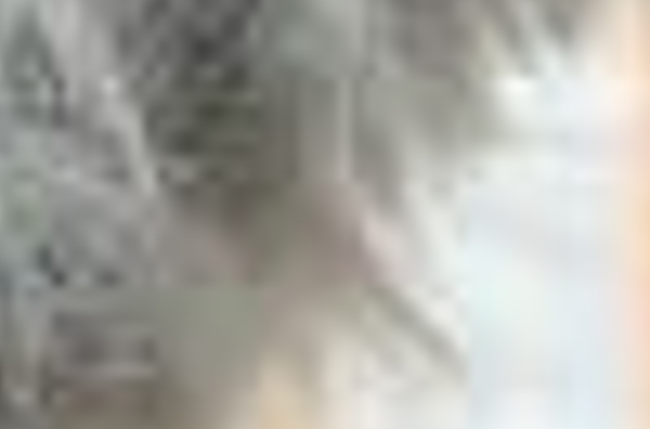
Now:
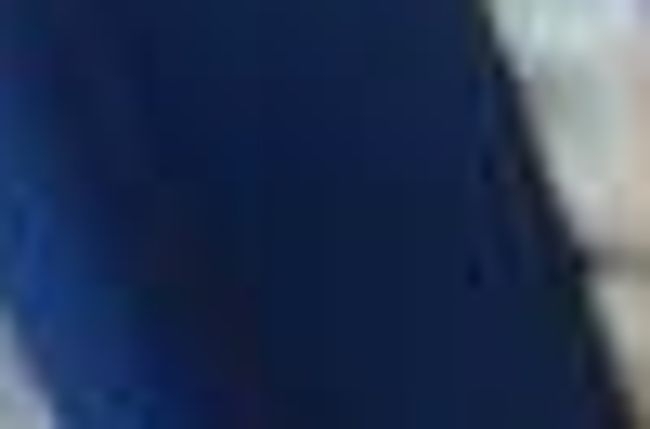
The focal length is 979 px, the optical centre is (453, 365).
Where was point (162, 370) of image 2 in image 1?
moved
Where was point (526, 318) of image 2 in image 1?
out of view
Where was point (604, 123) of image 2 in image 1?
out of view
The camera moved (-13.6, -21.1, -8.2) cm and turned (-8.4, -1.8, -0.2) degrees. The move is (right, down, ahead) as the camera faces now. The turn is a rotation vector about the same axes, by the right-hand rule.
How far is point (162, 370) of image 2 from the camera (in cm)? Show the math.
Match in image 1: it moved, so can't triangulate
Estimated depth ≈ 7.5 cm
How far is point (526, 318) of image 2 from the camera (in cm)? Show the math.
Match in image 1: out of view, so can't triangulate
Estimated depth ≈ 13.9 cm
